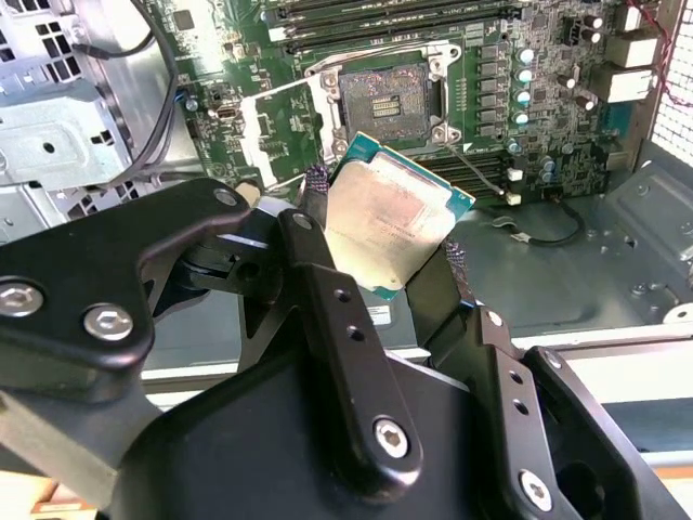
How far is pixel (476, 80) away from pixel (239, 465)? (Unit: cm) 29.0 centimetres.
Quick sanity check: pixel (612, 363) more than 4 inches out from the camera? Yes.
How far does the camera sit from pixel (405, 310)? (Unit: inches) 10.3 inches.
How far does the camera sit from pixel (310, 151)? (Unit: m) 0.318 metres.
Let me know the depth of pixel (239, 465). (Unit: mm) 56 millimetres.
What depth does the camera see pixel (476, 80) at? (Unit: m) 0.285 metres.
